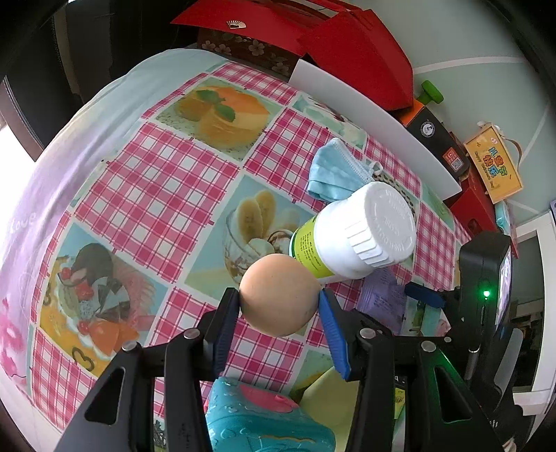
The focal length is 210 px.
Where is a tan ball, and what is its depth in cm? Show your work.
Location: (280, 294)
Edges: (249, 324), (305, 267)
Apparent size = sqrt((305 - 249)^2 + (324 - 267)^2) = 80 px
True size: about 4.7 cm
Depth = focal length * true size / apparent size = 210 * 4.7 / 80 = 12.3 cm
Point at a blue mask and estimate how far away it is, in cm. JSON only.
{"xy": [335, 174], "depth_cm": 21.2}
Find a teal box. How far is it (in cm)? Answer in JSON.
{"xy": [257, 421], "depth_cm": 7.8}
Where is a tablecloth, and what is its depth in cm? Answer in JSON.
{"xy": [153, 180], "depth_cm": 16.8}
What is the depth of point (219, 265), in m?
0.173
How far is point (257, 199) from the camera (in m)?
0.198
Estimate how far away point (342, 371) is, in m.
0.069
